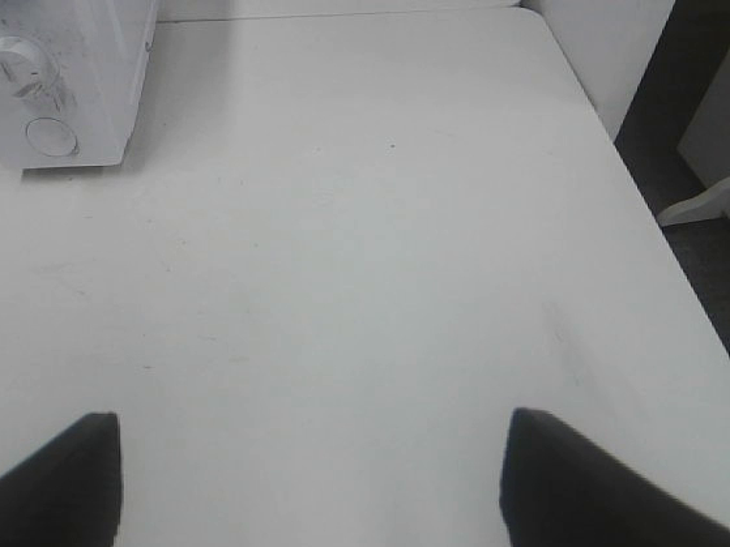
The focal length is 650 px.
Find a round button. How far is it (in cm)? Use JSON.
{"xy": [52, 137], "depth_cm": 48.8}
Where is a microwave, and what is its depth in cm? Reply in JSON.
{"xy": [38, 78], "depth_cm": 43.4}
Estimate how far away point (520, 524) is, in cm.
11.3
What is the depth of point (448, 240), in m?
0.47
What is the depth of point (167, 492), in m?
0.36
